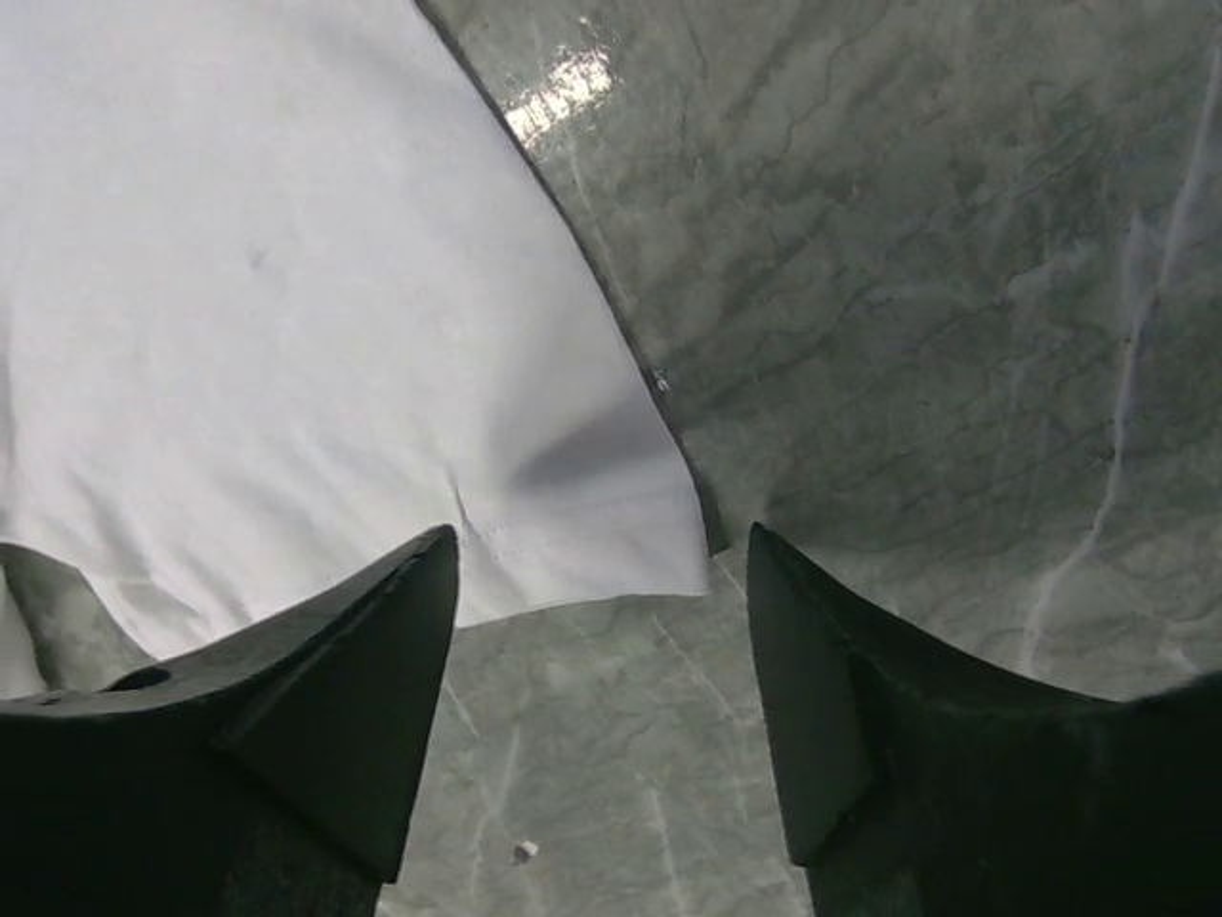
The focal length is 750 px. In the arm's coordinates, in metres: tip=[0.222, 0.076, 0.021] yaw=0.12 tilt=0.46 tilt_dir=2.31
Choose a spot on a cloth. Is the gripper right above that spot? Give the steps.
Cloth: pixel (308, 323)
Where the gripper would land: (618, 513)
Error right in the image: about -0.067 m
Error up in the image: about 0.036 m
Image right, in the arm's axes = (cos(yaw), sin(yaw)) = (cos(0.12), sin(0.12)) = (0.993, 0.120)
Image up, in the arm's axes = (-sin(yaw), cos(yaw)) = (-0.120, 0.993)
Move = error right * image right + error up * image up = -0.067 * (0.993, 0.120) + 0.036 * (-0.120, 0.993) = (-0.071, 0.028) m
Goal = tip + move = (0.222, 0.076) + (-0.071, 0.028) = (0.151, 0.104) m
Length of the move = sqrt((-0.071)^2 + 0.028^2) = 0.076 m
Lined up (within 0.02 m)? 0.076 >= 0.02, so no
